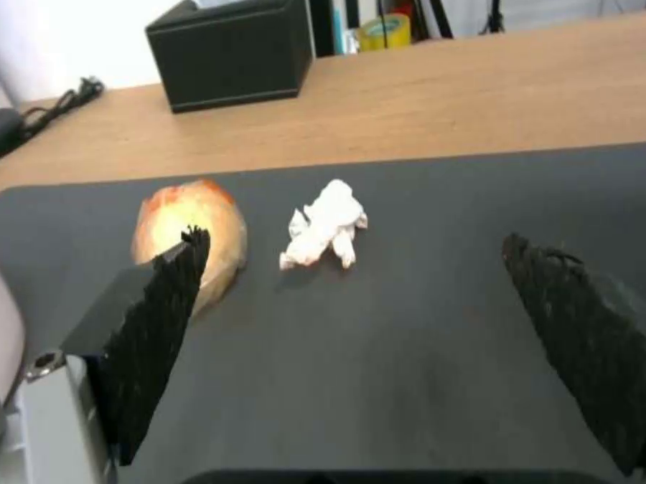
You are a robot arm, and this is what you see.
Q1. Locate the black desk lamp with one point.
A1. I don't see any black desk lamp in this image.

Q2. Do you have the beige ball in sight? (yes/no)
A2. yes

Q3. Estimate depth: the surface at (417, 90).
A3. It's 441 mm away.

Q4. Is the surface at (330, 425) less than 300 mm out from the lens? (yes/no)
A4. yes

